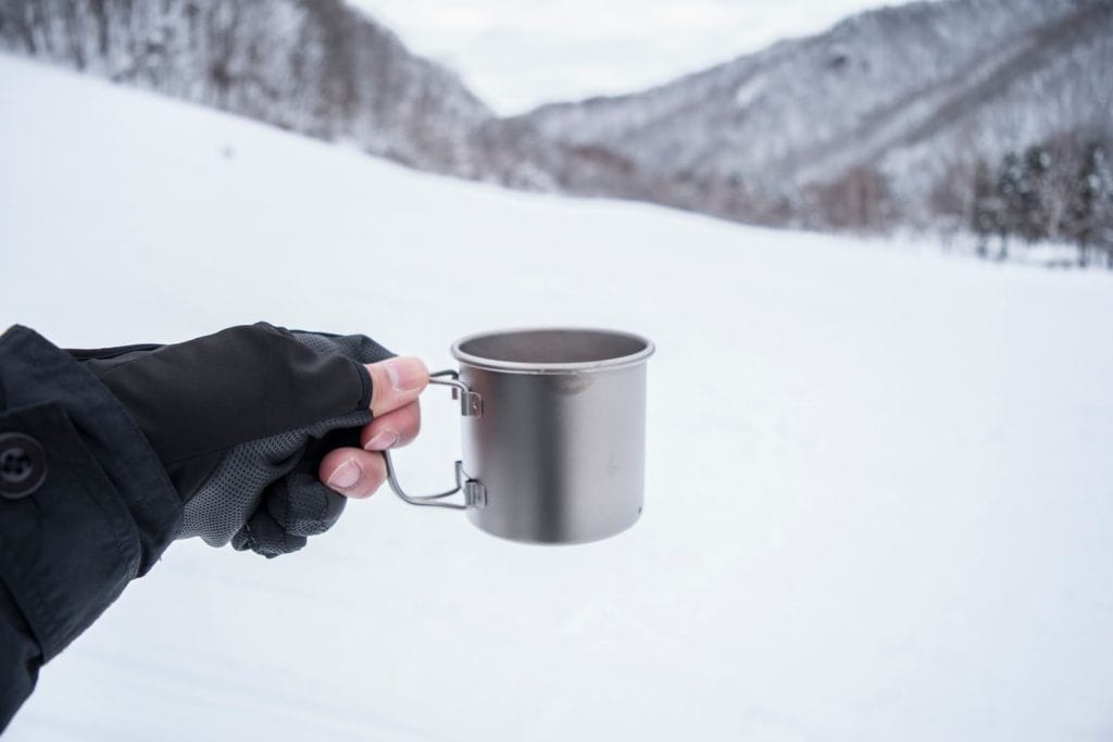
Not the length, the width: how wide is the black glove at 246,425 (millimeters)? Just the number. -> 92
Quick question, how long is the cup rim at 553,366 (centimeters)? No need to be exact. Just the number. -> 8
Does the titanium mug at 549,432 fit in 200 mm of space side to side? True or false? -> True.
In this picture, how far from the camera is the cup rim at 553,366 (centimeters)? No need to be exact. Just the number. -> 39
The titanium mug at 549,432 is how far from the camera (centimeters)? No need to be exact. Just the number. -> 40
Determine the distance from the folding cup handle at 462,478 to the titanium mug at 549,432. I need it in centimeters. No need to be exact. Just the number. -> 6
